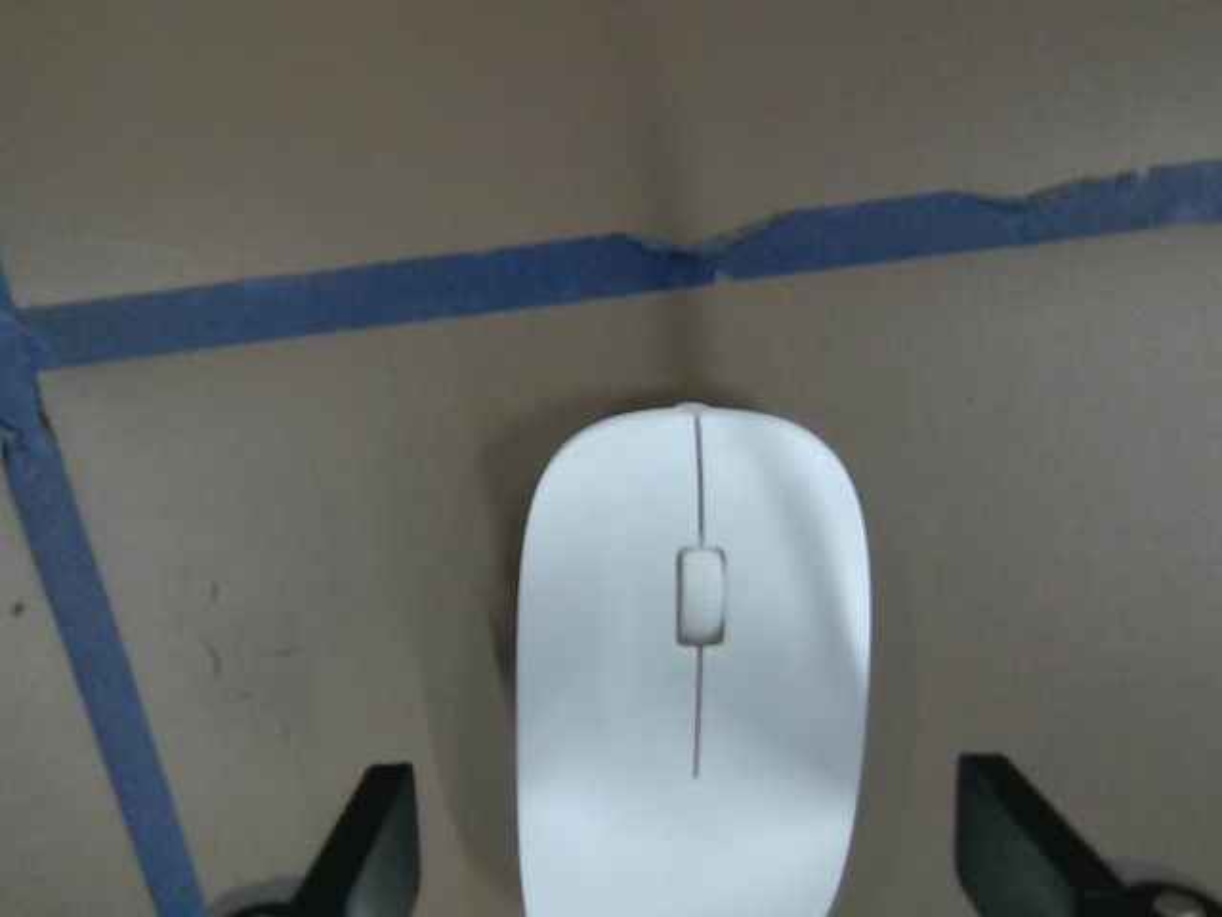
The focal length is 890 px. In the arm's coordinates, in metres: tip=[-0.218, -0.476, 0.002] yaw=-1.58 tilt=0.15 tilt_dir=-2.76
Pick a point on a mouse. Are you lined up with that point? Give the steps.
Mouse: at (694, 671)
Going straight down, the gripper lands at: (680, 778)
Offset right in the image ≈ 0.001 m
Offset up in the image ≈ 0.026 m
Image right, in the arm's axes = (cos(yaw), sin(yaw)) = (cos(-1.58), sin(-1.58)) = (-0.009, -1.000)
Image up, in the arm's axes = (-sin(yaw), cos(yaw)) = (1.000, -0.009)
Move = offset right * image right + offset up * image up = 0.001 * (-0.009, -1.000) + 0.026 * (1.000, -0.009) = (0.026, -0.001) m
New position = tip + move = (-0.218, -0.476) + (0.026, -0.001) = (-0.192, -0.477) m
Length of the move = sqrt(0.026^2 + (-0.001)^2) = 0.026 m
Lined up (within 0.02 m)? 0.026 >= 0.02, so no
